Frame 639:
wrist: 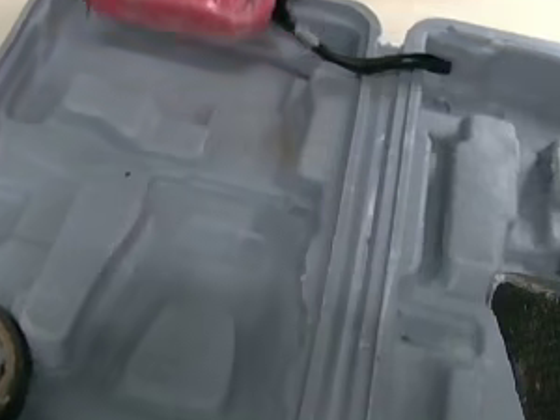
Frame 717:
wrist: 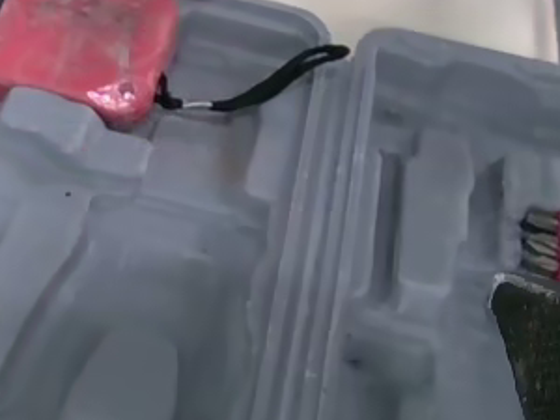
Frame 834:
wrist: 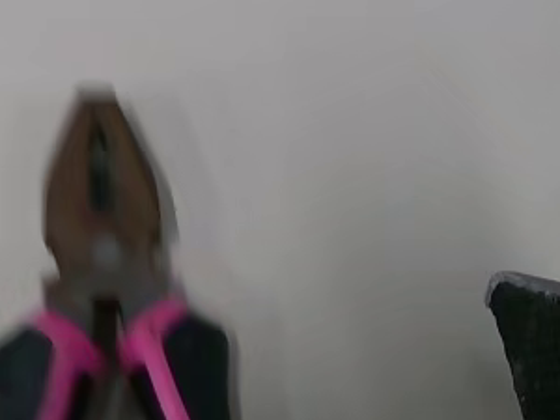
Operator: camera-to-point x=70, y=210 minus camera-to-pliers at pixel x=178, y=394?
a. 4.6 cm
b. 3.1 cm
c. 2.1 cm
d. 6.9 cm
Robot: b
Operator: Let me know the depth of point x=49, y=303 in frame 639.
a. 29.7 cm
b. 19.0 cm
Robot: b
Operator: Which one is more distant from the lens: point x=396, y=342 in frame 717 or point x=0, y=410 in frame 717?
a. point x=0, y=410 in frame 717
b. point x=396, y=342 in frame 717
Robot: b
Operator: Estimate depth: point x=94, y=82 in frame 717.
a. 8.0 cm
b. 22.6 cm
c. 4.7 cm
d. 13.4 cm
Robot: b
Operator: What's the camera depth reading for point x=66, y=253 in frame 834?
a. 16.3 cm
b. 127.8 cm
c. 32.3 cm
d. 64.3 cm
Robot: a
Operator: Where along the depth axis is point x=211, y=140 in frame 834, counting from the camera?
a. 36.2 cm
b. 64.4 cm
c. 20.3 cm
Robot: c
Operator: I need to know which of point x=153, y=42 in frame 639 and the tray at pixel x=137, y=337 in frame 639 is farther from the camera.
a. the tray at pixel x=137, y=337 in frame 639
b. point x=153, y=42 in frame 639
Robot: b
